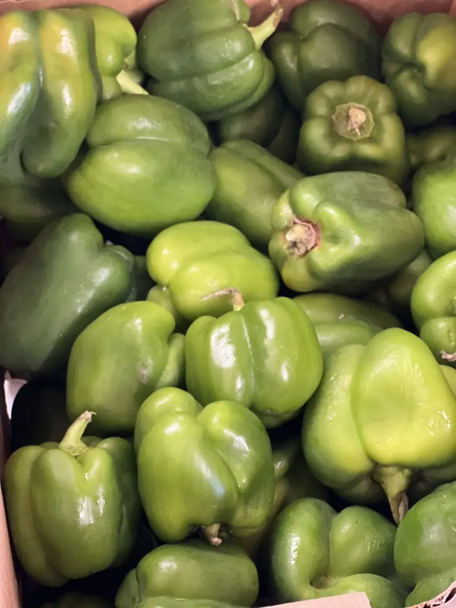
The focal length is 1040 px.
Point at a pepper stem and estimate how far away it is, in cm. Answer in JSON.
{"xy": [76, 435], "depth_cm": 64.3}
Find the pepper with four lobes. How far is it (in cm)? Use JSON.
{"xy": [202, 466], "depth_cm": 60.0}
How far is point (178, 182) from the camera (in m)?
0.73
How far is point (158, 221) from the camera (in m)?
0.74
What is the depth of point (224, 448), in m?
0.62
